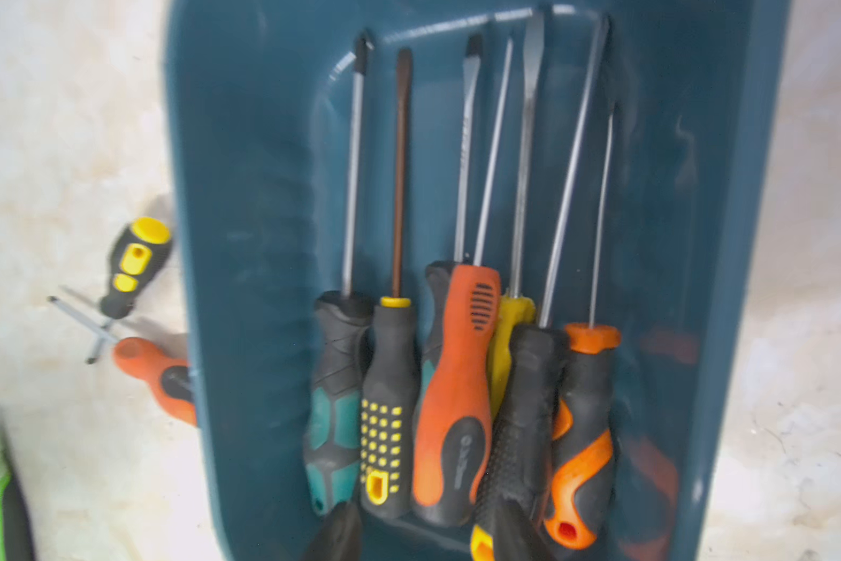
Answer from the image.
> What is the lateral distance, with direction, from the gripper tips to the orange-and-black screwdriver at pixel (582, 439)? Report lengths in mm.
58 right
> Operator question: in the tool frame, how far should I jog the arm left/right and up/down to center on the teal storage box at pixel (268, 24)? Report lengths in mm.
57 left; 112 up
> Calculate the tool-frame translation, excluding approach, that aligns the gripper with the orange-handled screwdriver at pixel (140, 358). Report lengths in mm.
191 left; 50 down
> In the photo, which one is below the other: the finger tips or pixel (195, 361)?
the finger tips
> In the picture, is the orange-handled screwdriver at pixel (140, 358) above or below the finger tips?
above
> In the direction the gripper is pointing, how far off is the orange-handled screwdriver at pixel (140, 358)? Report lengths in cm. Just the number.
13.2
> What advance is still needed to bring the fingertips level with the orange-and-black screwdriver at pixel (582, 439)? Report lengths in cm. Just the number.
3.8
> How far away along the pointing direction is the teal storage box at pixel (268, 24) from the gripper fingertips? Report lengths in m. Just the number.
0.090
